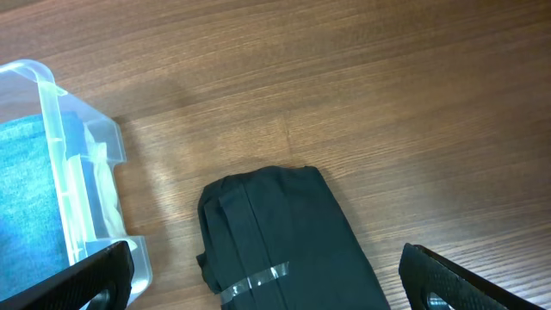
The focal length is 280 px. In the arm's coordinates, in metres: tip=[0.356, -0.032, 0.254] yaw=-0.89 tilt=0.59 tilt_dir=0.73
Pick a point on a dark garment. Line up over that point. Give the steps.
Dark garment: pixel (272, 219)
Spot straight below the gripper: (280, 216)
Error right in the image ≈ -0.009 m
Error up in the image ≈ -0.003 m
Image right, in the arm's axes = (cos(yaw), sin(yaw)) = (cos(-0.89), sin(-0.89)) = (0.629, -0.777)
Image up, in the arm's axes = (-sin(yaw), cos(yaw)) = (0.777, 0.629)
Move = error right × image right + error up × image up = -0.009 × (0.629, -0.777) + (-0.003) × (0.777, 0.629) = (-0.008, 0.005) m
Target = tip + move = (0.356, -0.032) + (-0.008, 0.005) = (0.348, -0.027) m
Distance to move = √((-0.008)² + 0.005²) = 0.009 m
Lined up before the move (within 0.02 m)? 0.009 < 0.02, so yes
